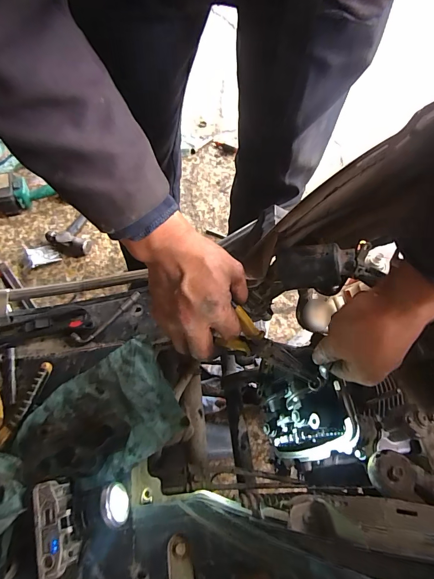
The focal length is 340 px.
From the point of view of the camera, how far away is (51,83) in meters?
0.242

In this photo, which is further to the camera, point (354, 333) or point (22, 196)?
point (22, 196)

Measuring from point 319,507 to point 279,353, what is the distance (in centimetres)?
13.6

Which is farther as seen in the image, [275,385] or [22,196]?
[22,196]

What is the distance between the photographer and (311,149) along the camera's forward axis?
0.494 m

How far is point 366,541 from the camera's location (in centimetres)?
23.5

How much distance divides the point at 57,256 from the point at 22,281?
112 mm

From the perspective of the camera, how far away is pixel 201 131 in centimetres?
128.9

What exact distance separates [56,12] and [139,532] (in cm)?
48.4

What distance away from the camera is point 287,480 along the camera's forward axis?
1.463 feet

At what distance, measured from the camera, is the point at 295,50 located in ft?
1.288

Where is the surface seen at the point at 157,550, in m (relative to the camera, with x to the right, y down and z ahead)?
(-0.064, 0.281, 0.368)

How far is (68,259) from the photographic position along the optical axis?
97.5cm

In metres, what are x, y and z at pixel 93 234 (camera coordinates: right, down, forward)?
(-0.364, -0.162, 1.022)

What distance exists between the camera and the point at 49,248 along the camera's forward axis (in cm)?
98.0

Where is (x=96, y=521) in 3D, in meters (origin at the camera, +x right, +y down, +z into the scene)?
(-0.122, 0.236, 0.349)

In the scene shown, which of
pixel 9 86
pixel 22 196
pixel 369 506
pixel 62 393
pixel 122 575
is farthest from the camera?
pixel 22 196

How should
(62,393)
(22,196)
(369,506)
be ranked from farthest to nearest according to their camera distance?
1. (22,196)
2. (62,393)
3. (369,506)

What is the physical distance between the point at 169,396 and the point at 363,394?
0.830 ft

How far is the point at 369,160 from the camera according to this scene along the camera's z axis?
12.68 inches

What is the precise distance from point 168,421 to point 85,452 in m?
0.107

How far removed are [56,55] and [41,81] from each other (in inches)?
0.96

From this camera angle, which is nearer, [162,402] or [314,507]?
[314,507]
